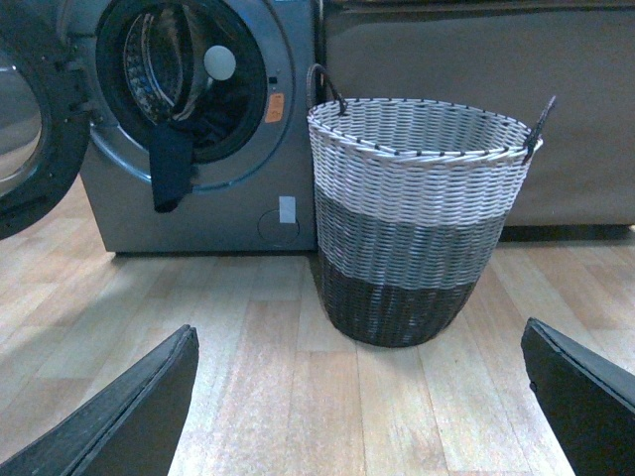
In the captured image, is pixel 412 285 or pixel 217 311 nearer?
pixel 412 285

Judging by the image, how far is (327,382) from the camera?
0.745 metres

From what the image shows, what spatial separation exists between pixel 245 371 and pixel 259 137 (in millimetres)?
516

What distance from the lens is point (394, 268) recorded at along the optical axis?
2.331 ft

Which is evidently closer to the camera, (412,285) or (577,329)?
(412,285)

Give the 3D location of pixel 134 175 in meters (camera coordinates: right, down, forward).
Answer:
(-0.466, -0.173, 0.999)

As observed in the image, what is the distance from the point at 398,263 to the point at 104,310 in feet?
2.310

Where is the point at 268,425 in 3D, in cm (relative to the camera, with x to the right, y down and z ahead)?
(-8.3, 30.8, 66.0)

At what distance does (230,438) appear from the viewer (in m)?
0.638

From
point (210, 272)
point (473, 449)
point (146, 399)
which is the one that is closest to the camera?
point (146, 399)

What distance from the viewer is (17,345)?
839 mm

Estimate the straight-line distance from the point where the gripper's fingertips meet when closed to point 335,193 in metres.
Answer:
0.617

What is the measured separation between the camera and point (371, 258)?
71.7 cm

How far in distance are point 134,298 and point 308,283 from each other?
1.416 feet

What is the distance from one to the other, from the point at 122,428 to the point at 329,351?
0.772m

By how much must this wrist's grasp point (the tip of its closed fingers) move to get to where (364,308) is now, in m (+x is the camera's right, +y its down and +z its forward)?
(0.085, 0.108, 0.683)

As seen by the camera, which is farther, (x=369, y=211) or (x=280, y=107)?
(x=280, y=107)

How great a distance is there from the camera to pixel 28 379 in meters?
0.761

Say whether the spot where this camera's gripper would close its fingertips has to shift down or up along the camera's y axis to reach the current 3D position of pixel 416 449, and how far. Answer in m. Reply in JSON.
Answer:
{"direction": "down", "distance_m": 0.301}

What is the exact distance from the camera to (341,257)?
0.761m

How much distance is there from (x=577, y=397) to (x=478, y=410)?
27.02 inches

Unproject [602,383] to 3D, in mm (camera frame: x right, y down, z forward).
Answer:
(55, 27, 76)

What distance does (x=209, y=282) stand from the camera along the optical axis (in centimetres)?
102.9

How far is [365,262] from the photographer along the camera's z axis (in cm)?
72.6

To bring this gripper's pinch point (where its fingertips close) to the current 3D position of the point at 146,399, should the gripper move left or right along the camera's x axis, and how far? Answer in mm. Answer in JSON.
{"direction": "left", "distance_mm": 42}

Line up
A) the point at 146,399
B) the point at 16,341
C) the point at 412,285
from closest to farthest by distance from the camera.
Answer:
the point at 146,399
the point at 412,285
the point at 16,341

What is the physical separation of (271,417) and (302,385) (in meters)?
0.089
